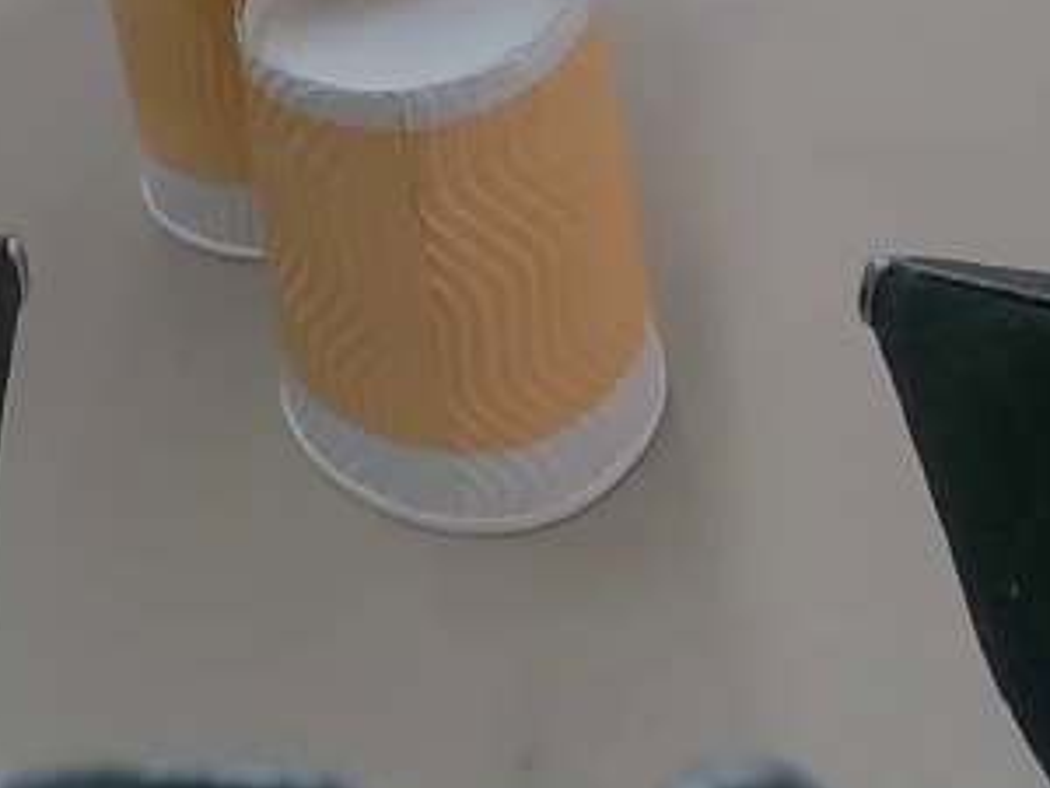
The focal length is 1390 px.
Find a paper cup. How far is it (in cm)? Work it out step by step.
Location: (470, 341)
Edges: (266, 242), (630, 193)
Size in pixels = sqrt((630 - 266)**2 + (242 - 193)**2) = 367 px
Actual size ~ 5.6 cm
Depth = focal length * actual size / size in pixels = 1390 * 5.6 / 367 = 21.2 cm
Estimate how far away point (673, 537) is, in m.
0.224
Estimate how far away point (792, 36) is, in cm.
32.1
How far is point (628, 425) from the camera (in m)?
0.228
